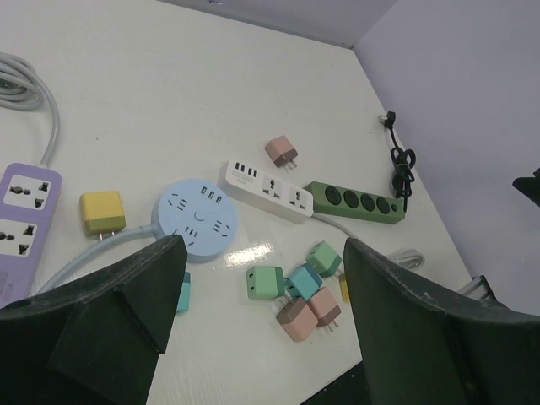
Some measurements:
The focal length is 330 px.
Mirror this picture across its vertical midline: is the yellow plug at pixel (102, 210) now left or right of centre? -> right
So that the arms' paths don't cross, which object should the right-hand arm in the image handle, the white multi-socket strip at pixel (256, 187) or the yellow plug at pixel (102, 210)? -> the white multi-socket strip
